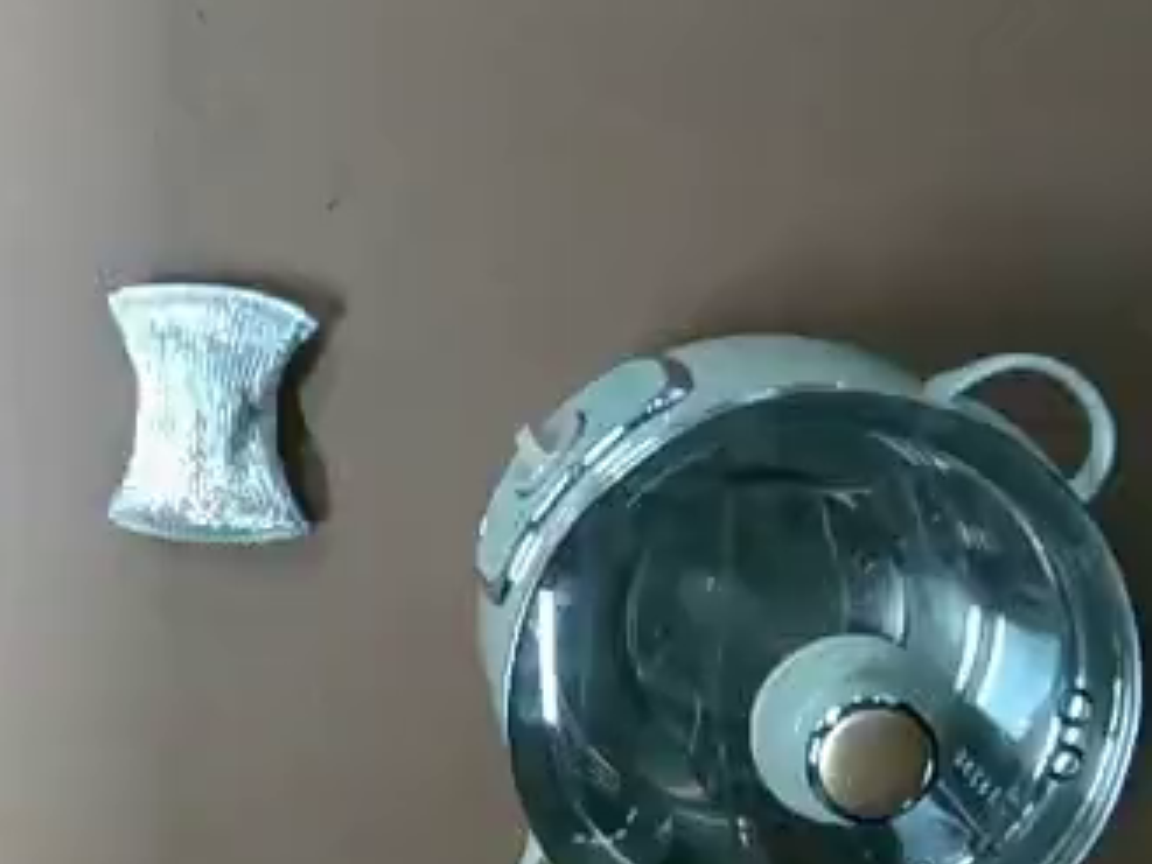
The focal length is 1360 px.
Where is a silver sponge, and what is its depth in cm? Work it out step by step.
Pixel: (208, 344)
Opposite edges: (213, 285), (213, 540)
Apparent span = 540 - 285 = 255 px
Real span ≈ 11.8 cm
Depth = focal length · real span / apparent span = 1360 · 11.8 / 255 = 62.9 cm
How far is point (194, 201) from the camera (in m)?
0.62
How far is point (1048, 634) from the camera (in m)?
0.52
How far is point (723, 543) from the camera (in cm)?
60.9
